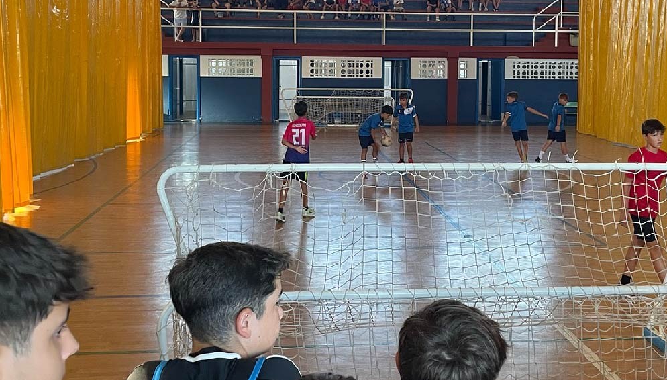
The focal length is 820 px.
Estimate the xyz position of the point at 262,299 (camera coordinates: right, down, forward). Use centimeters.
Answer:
(-18, 28, 213)

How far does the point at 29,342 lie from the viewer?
1348 millimetres

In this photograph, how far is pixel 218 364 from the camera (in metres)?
1.94

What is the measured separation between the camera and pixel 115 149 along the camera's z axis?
20.1m

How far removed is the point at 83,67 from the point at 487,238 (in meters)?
10.1

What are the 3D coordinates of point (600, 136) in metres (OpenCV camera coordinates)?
(8.13, -1.63, 24.63)

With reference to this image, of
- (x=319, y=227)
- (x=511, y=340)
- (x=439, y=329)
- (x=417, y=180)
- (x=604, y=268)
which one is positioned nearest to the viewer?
(x=439, y=329)

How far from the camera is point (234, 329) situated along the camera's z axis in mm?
2096

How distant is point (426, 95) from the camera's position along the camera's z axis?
30.2 metres

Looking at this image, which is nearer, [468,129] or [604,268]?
[604,268]

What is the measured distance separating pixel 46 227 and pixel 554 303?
20.0 feet

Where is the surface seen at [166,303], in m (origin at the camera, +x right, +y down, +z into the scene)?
(-1.36, 0.92, 6.74)

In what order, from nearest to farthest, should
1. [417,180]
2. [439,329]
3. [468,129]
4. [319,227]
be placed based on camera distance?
1. [439,329]
2. [319,227]
3. [417,180]
4. [468,129]

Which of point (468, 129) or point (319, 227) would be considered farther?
point (468, 129)

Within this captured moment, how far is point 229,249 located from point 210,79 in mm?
28686

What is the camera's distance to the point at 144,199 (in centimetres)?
1229

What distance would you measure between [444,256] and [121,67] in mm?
14043

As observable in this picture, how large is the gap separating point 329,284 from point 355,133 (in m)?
19.7

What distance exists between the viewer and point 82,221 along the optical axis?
1030 cm

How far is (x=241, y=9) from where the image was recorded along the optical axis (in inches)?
1123

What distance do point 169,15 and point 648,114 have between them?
1864 centimetres

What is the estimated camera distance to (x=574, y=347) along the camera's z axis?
223 inches

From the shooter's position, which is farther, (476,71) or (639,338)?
(476,71)
